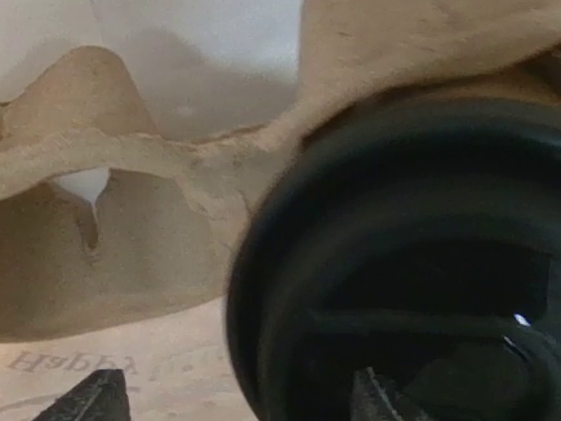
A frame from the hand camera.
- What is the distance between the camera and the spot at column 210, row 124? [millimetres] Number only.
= 254
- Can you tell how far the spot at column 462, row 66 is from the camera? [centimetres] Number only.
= 17.6
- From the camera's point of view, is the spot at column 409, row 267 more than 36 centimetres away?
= No
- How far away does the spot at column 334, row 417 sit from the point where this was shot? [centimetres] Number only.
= 16.2
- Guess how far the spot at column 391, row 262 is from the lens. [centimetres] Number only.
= 14.7
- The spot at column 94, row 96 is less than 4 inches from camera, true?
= No
